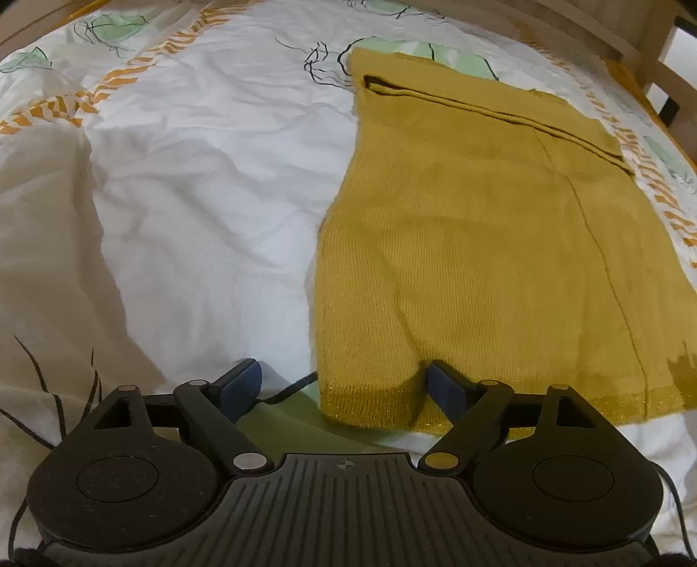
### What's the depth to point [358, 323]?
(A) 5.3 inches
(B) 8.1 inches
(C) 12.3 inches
(A) 5.3 inches

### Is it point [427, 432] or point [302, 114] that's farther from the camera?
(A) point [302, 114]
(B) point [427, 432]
(A) point [302, 114]

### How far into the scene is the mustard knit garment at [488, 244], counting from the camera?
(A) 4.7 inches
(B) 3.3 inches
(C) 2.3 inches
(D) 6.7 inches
(D) 6.7 inches

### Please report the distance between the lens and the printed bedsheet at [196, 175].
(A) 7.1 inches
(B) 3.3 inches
(A) 7.1 inches

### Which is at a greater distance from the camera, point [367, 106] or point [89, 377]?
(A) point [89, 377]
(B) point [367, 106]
(B) point [367, 106]

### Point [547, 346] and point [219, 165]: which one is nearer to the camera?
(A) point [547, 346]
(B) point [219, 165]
(A) point [547, 346]

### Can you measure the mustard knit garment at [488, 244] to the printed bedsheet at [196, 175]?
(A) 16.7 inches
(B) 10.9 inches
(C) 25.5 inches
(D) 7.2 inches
(D) 7.2 inches

